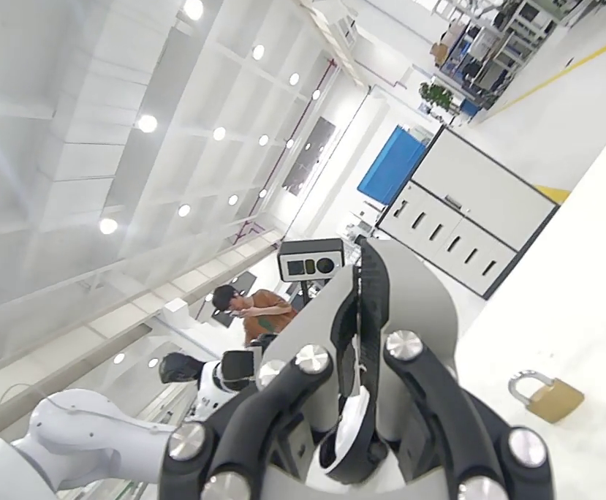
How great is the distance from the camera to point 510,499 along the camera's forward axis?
0.179ft

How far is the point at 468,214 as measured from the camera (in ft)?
7.114

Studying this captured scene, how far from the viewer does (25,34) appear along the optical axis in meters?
2.816

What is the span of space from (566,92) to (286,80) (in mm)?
4199

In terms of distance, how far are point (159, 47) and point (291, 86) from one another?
285.3 centimetres

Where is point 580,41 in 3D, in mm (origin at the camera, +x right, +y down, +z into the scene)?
(3146, -2388, 3573)

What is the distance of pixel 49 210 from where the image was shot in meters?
3.705

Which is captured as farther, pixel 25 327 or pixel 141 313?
pixel 141 313

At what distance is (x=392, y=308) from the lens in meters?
0.099

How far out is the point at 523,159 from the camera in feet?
10.366

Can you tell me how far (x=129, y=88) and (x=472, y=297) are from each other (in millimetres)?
3750

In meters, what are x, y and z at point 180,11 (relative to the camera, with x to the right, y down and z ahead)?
(-1.256, -2.510, 3.817)

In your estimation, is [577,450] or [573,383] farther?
[573,383]

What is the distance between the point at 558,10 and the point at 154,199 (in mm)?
5863

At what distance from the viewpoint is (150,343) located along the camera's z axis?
5.506 meters

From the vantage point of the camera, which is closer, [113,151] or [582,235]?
[582,235]

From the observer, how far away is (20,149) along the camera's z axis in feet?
10.767
